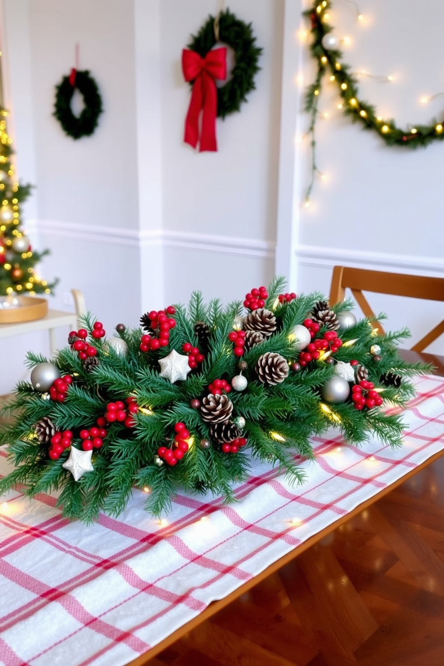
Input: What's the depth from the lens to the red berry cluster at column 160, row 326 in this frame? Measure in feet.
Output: 6ft.
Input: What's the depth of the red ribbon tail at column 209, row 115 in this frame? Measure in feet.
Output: 12ft.
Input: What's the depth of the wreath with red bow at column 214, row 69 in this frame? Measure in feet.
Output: 12ft.
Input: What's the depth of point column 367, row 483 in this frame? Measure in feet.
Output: 6ft.
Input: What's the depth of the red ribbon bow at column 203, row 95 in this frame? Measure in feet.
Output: 12ft.
